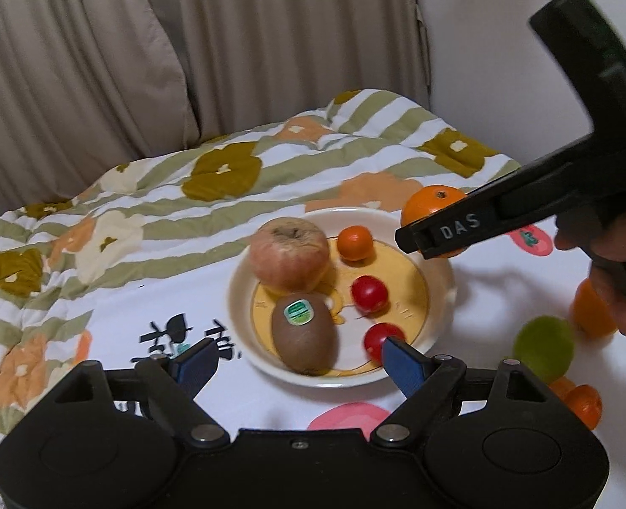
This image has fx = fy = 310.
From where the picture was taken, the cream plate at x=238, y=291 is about 11in away.
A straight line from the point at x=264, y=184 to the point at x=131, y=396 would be 30in long.
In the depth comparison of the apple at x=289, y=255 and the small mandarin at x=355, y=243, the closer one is the apple.
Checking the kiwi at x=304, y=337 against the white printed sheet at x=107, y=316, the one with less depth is the kiwi.
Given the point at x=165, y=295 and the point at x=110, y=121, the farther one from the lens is the point at x=110, y=121.
